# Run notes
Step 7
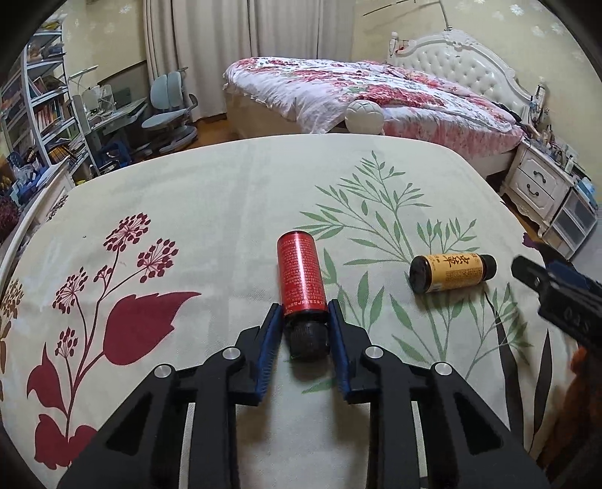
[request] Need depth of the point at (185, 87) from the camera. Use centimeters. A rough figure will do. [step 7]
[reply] 171 cm
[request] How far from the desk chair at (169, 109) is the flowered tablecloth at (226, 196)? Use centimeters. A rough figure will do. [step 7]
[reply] 239 cm
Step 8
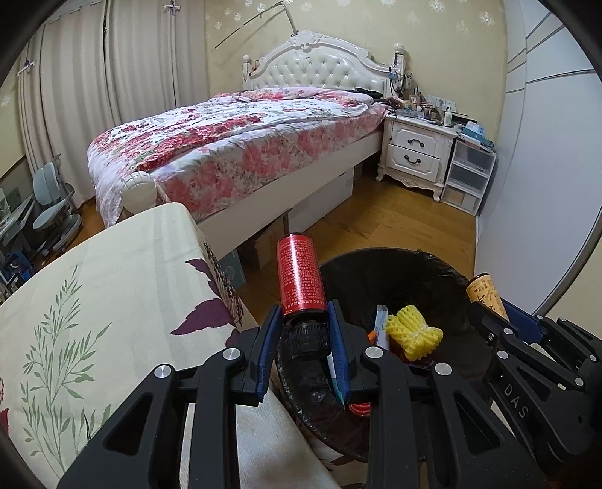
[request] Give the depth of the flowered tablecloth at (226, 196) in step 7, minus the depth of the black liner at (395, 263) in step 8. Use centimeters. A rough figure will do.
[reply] -11 cm
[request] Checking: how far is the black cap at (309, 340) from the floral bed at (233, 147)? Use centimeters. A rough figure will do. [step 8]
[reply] 66 cm
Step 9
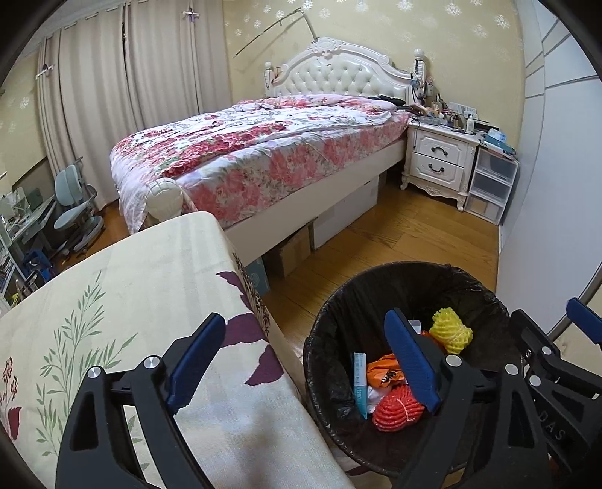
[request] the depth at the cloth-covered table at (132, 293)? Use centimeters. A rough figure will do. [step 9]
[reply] 20 cm
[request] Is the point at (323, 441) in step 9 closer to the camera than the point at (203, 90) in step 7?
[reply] yes
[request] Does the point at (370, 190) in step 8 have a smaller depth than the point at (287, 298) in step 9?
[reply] no
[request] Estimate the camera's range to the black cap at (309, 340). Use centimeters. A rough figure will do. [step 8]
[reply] 10 cm
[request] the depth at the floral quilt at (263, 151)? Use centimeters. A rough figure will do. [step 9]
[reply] 65 cm
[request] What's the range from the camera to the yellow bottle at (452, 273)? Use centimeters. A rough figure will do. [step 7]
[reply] 12 cm
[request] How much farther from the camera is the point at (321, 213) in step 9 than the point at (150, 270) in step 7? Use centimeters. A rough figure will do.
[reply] 94 cm
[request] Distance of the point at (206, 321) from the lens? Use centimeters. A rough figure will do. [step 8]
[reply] 16 cm
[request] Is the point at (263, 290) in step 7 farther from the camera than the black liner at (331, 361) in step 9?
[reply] no
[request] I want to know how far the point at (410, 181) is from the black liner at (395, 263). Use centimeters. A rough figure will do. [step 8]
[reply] 154 cm
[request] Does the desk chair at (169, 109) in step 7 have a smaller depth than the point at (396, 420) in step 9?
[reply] no
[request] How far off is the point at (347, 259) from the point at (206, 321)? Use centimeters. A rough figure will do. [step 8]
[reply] 20 cm
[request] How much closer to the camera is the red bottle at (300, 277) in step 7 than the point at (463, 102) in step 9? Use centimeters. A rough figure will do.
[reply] 112 cm
